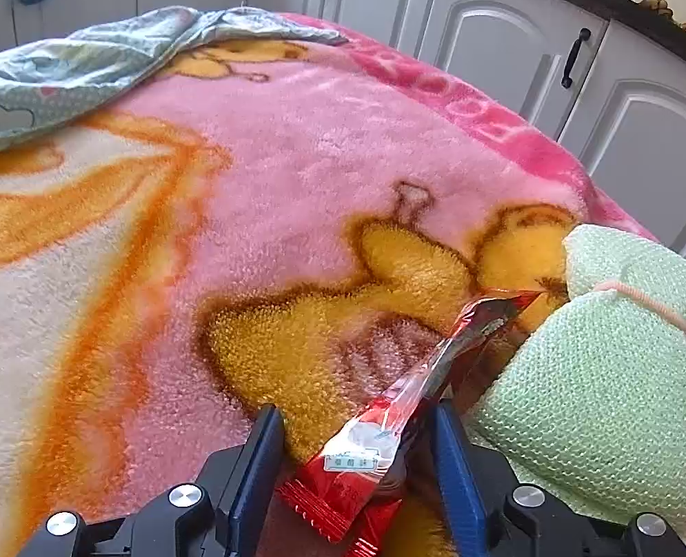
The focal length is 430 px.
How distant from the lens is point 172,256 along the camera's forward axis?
15.8 cm

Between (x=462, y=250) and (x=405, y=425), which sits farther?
(x=462, y=250)

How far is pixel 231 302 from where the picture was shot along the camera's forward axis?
0.148 m

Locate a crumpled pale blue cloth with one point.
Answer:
[7,84]

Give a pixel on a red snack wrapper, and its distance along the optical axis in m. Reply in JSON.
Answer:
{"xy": [385, 429], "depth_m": 0.109}

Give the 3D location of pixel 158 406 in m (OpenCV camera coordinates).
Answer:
(-0.056, 0.038, 0.116)

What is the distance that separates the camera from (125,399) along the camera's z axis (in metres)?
0.115

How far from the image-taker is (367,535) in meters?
0.096

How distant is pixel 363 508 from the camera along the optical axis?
9.8 centimetres

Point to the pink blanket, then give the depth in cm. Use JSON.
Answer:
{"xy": [144, 292], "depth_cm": 14.4}

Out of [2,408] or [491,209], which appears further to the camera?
[491,209]

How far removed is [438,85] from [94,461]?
14.10 inches

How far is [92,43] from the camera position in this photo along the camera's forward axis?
27.5 cm

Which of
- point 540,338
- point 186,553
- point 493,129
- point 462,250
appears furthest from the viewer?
point 493,129

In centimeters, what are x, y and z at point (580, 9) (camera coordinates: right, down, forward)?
(41.8, -49.8, 56.3)

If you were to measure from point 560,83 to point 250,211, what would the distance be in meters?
0.744

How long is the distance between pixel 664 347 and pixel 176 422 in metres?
0.156

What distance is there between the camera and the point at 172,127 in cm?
22.9

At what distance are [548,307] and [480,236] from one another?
2.01 inches

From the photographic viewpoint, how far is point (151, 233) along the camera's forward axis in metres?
0.165
